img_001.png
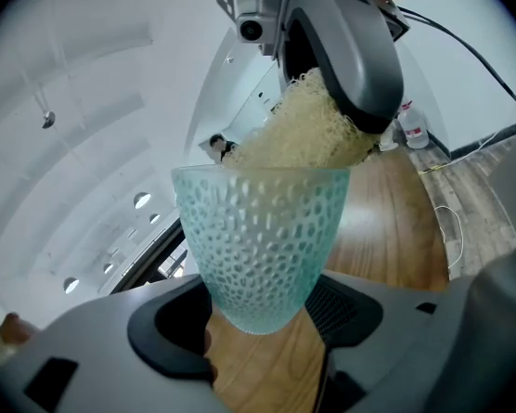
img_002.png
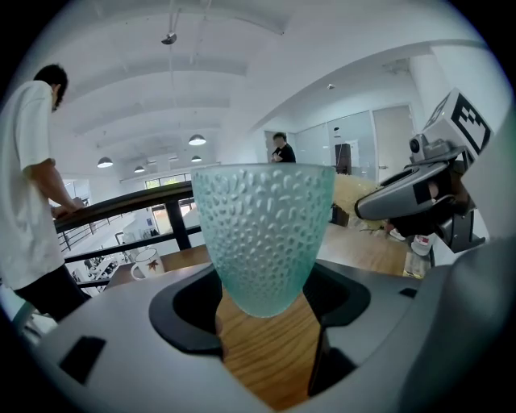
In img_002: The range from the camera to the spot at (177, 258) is 0.41m.
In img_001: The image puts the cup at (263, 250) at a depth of 0.05m.
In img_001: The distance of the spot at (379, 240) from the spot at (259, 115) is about 4.34m.
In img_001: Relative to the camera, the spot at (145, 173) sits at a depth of 3.54m.
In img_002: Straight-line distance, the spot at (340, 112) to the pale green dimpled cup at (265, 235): 4.44m.
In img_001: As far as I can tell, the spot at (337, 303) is 0.05m from the camera.
